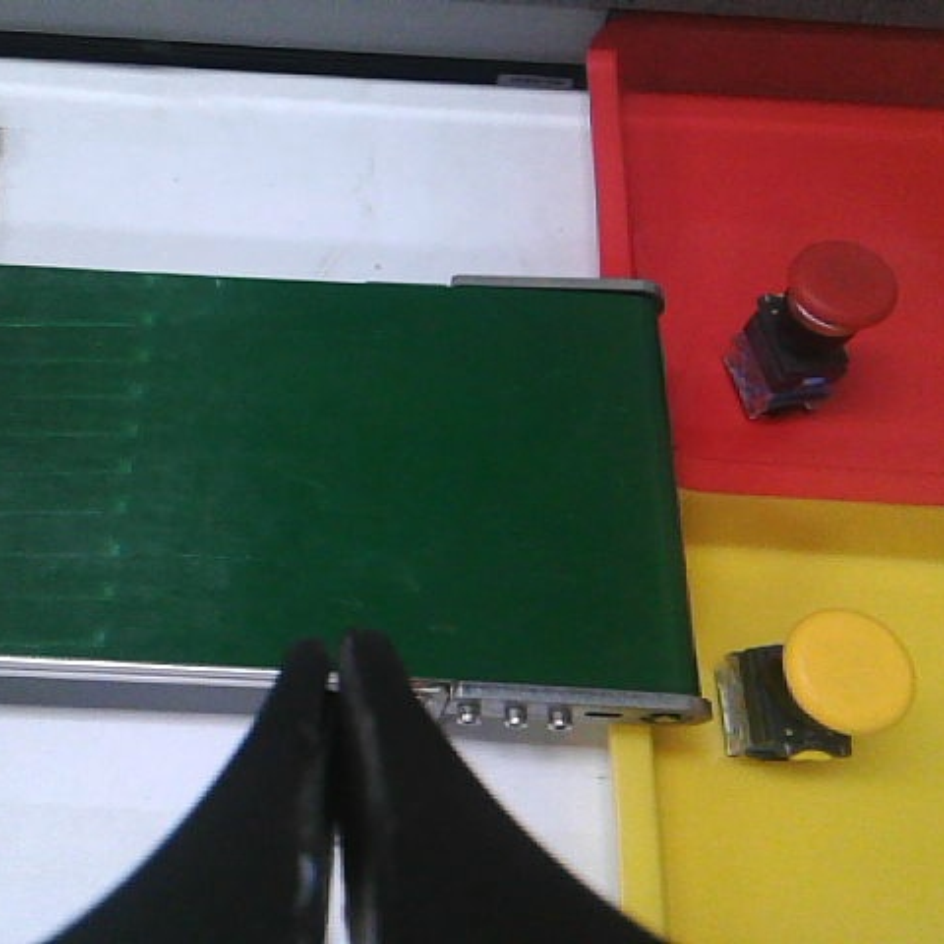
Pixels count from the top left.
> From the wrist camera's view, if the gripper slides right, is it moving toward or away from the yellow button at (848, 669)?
toward
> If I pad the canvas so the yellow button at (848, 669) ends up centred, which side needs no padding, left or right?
left
